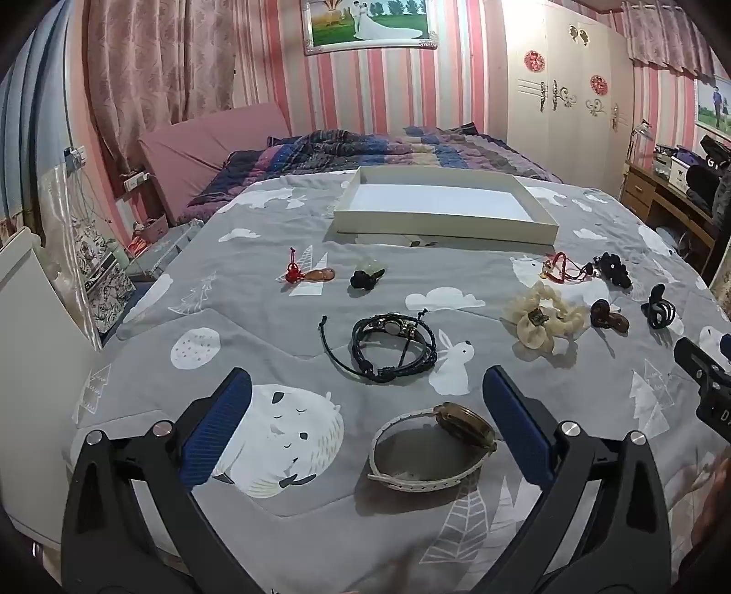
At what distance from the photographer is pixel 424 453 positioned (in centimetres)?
16.5

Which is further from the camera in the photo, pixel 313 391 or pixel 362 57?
pixel 362 57

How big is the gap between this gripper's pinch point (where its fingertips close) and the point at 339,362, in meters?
0.104

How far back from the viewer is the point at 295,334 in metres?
0.259

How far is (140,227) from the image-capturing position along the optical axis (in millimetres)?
1145

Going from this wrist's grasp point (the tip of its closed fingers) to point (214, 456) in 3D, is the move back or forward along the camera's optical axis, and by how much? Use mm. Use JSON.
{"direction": "back", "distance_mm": 59}

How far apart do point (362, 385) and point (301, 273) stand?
17.0 cm

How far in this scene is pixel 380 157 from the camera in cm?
160.7

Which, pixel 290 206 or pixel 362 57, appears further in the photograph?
pixel 362 57

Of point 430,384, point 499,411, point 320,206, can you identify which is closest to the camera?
point 499,411

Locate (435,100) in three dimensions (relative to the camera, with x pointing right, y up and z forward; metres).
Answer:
(0.742, 2.007, 2.422)

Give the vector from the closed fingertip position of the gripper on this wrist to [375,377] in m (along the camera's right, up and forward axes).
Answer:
(0.008, -0.032, 0.083)

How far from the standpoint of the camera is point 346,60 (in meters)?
2.215

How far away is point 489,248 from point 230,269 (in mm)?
346

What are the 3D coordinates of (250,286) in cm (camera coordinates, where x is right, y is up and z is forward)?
(-13.6, 0.6, 31.7)

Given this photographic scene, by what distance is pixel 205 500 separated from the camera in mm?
134

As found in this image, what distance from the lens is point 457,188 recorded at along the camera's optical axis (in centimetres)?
52.4

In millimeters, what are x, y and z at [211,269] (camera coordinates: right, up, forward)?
(-215, 30, 353)

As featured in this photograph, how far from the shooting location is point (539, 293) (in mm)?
244

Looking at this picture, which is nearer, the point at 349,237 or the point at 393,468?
the point at 393,468

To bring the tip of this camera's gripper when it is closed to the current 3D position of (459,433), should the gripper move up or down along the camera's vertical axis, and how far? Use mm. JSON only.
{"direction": "down", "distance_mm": 56}

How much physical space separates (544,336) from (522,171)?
1.459 meters

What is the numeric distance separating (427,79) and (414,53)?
0.337 m

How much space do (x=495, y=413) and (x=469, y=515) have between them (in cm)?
9.5

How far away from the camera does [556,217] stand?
430mm

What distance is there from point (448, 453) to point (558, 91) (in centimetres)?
296.6

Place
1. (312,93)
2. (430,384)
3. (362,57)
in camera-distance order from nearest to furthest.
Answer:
(430,384)
(362,57)
(312,93)
